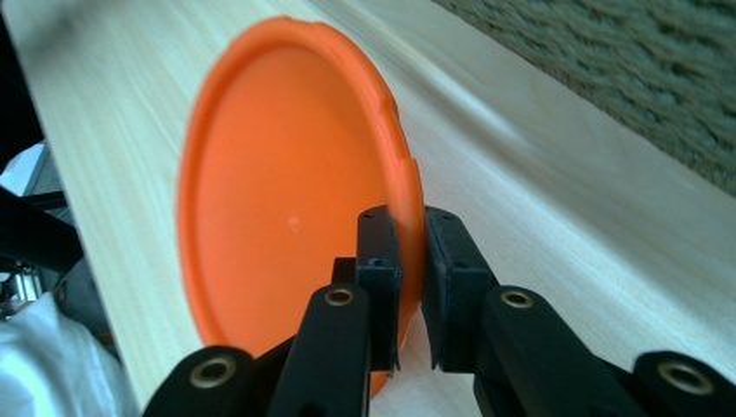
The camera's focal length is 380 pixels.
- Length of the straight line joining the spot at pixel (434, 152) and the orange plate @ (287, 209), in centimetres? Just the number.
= 7.3
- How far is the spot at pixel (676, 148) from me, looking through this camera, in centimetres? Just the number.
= 13.7
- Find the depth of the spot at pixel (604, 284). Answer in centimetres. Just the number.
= 13.7
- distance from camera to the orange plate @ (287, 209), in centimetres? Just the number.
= 16.5
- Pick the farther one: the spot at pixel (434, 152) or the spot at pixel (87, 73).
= spot at pixel (87, 73)
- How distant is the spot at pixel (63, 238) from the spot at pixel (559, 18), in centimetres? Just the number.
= 56.0
